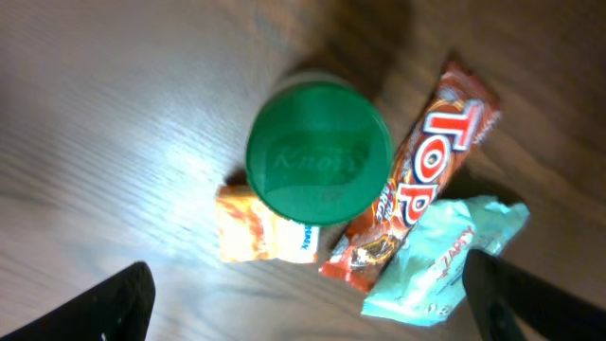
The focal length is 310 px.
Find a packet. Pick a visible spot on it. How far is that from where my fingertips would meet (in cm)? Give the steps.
Where the fingertips would meet: pixel (299, 281), depth ~ 9.5 cm
Packet: pixel (418, 293), depth ~ 22.5 cm
Ahead = object depth - fingertip depth = 22.5 - 9.5 = 13.0 cm
Right of the fingertips ~ 8.7 cm
Down from the fingertips ~ 5.6 cm
Straight-line distance = sqrt(ahead**2 + right**2 + down**2) = sqrt(13.0**2 + 8.7**2 + 5.6**2) = 16.6 cm
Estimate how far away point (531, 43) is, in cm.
19.6
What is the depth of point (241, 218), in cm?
20.6
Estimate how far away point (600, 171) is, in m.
0.23
